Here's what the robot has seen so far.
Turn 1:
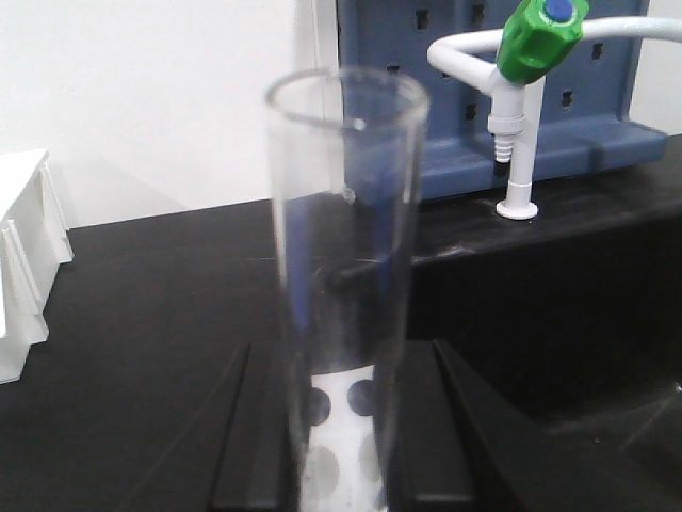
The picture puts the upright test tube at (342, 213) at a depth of 0.081 metres.
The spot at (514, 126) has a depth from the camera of 0.359 metres.
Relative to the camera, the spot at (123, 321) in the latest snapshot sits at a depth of 0.447 metres.
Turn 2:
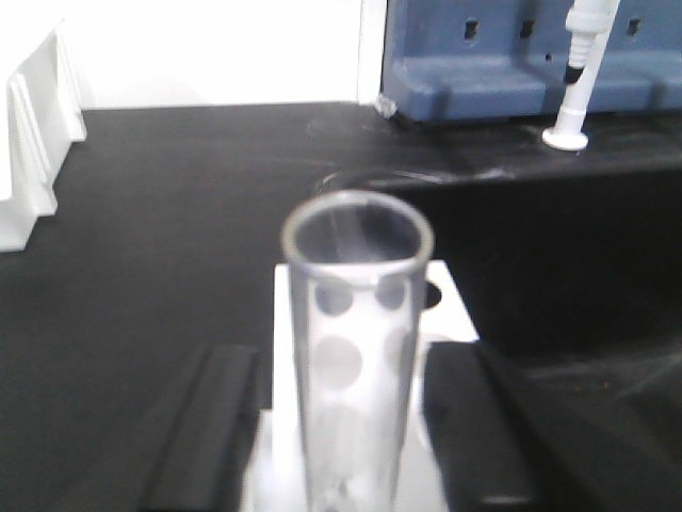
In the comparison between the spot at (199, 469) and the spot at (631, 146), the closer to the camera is the spot at (199, 469).
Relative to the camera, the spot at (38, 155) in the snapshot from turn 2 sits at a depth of 0.371 metres.
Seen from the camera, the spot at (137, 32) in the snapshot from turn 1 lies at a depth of 0.546 metres.
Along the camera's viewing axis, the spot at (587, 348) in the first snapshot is 0.606 metres out.
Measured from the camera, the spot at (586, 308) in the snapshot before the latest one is 0.581 metres away.
